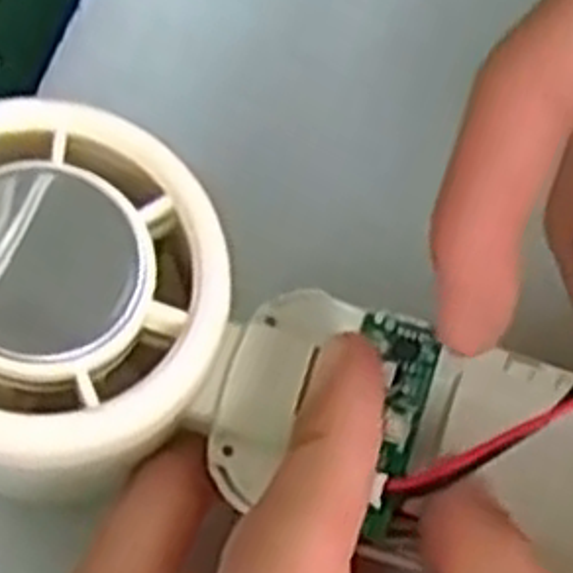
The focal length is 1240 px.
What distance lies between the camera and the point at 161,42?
0.854 ft

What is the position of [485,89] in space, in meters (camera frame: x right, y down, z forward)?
(0.030, -0.029, 0.186)

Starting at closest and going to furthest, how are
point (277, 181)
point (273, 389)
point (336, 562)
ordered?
point (336, 562)
point (273, 389)
point (277, 181)

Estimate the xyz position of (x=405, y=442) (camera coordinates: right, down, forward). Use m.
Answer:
(0.020, 0.027, 0.210)

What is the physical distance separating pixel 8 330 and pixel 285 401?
0.153 ft

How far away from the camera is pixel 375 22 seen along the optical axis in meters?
0.260

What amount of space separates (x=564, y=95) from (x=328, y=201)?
0.079 m

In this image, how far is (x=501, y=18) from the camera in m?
0.258

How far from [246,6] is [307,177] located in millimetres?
38

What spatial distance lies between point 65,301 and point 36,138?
29 millimetres

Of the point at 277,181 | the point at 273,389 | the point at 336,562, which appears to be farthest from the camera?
the point at 277,181

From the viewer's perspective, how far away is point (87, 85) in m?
0.260

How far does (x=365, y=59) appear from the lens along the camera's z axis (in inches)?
10.14

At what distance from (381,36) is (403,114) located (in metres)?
0.017

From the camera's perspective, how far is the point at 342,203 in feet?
0.830

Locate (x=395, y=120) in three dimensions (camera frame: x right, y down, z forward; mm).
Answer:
(22, -33, 254)

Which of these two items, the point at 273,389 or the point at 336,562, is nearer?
the point at 336,562

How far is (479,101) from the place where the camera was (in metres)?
0.186

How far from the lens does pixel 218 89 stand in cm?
25.8

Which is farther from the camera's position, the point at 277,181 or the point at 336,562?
the point at 277,181

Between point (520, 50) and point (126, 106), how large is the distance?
10.0 centimetres

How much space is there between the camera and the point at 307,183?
25.4 cm
